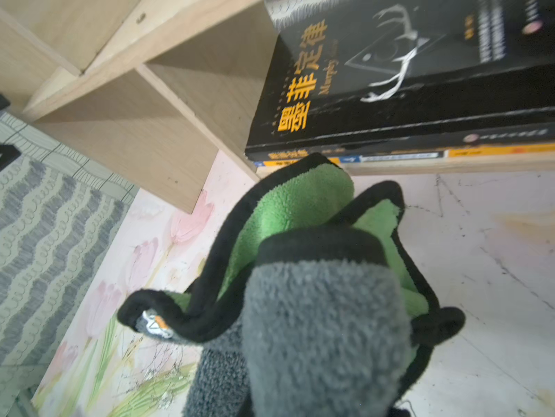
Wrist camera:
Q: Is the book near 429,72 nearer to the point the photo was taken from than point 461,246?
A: yes
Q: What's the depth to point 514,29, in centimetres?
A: 13.0 cm
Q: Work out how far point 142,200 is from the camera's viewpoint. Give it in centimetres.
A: 61.8 cm
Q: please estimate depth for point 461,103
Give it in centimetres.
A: 13.0 cm
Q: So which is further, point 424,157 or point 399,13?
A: point 399,13
